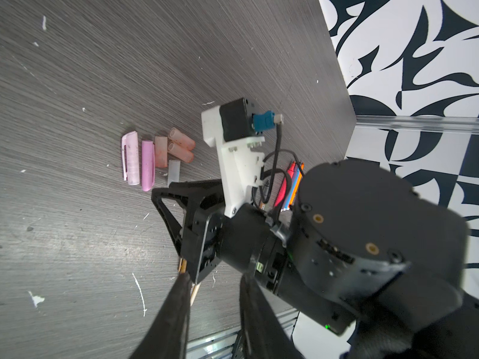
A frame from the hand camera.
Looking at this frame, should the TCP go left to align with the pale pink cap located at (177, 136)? Yes.
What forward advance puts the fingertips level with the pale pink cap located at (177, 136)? 193 mm.
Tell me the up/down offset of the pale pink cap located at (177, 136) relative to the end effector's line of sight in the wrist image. Up: 8 mm.
